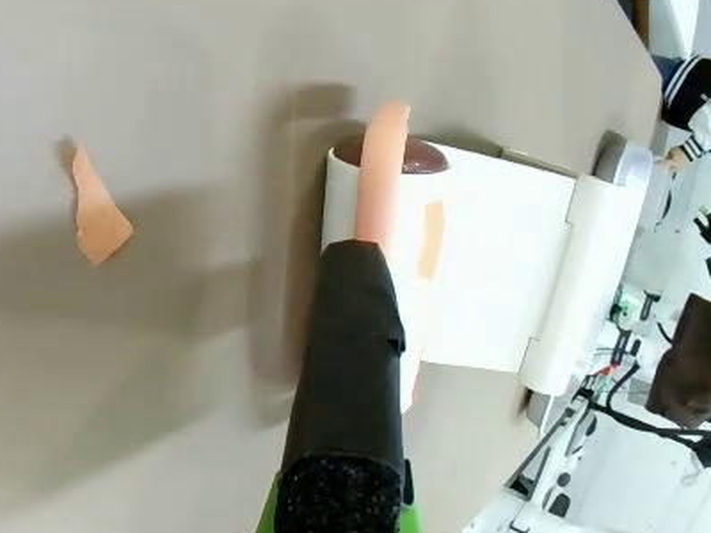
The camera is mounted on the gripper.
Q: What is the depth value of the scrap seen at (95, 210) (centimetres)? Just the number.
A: 15.3
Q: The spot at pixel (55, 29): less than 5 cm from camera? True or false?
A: false
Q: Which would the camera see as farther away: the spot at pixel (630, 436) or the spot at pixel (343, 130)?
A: spot at pixel (630, 436)
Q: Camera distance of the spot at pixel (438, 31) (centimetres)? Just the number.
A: 27.3
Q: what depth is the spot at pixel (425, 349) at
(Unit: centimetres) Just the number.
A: 30.1
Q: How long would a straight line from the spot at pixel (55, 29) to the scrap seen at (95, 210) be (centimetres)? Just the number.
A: 4.7
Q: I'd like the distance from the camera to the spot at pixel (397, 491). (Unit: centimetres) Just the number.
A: 9.8
